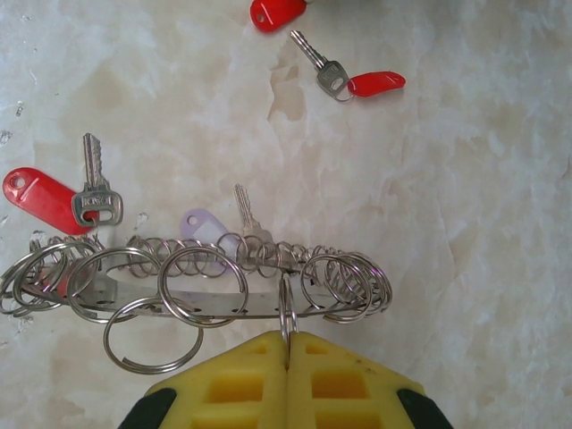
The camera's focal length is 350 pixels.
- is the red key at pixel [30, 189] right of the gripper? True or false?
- False.
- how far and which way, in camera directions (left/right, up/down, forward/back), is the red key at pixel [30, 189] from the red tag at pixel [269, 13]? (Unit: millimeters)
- Left: 126mm, then down: 122mm, then back: 46mm.
